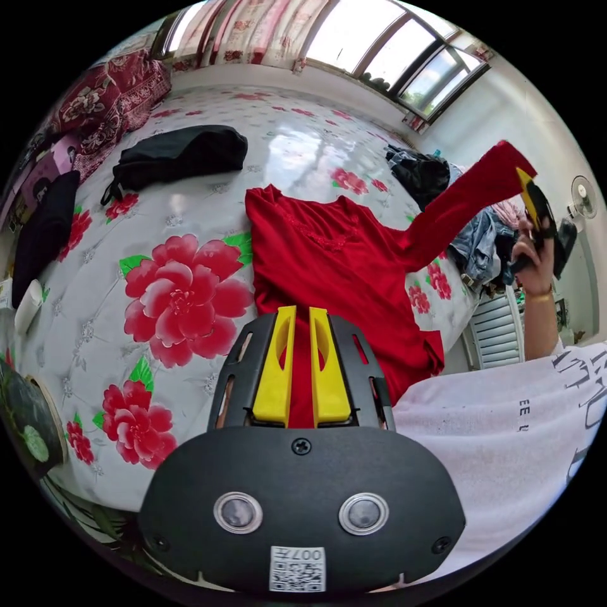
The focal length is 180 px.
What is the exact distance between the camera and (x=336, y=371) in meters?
0.078

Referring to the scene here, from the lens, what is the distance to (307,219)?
11.88 inches

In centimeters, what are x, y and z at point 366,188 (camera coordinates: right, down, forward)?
(18.2, -35.9, 44.1)

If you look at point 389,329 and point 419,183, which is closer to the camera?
point 389,329

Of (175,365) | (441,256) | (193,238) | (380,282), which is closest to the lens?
(175,365)

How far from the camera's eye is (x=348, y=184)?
41.0 centimetres

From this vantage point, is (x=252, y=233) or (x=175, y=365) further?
(x=252, y=233)

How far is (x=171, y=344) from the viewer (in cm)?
17.9

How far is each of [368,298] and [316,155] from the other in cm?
47.3

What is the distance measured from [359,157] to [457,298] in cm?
62.3

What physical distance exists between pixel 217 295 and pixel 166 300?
0.070 m

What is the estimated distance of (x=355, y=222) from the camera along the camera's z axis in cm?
34.3

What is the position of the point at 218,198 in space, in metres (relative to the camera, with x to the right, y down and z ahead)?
(-0.156, -0.198, 0.261)

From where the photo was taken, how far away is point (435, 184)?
1.695 feet

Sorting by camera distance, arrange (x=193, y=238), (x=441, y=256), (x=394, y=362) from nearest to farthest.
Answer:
(x=193, y=238) → (x=394, y=362) → (x=441, y=256)

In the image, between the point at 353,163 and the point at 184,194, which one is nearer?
the point at 184,194

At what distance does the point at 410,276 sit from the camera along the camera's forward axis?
1.223ft

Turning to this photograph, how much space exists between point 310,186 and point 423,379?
0.469m

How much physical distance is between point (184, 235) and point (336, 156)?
549 millimetres

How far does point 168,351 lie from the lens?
0.175m

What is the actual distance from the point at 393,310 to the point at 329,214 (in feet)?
0.727

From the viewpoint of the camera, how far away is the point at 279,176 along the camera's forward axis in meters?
0.331

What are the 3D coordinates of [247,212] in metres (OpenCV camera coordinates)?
(-0.090, -0.148, 0.244)
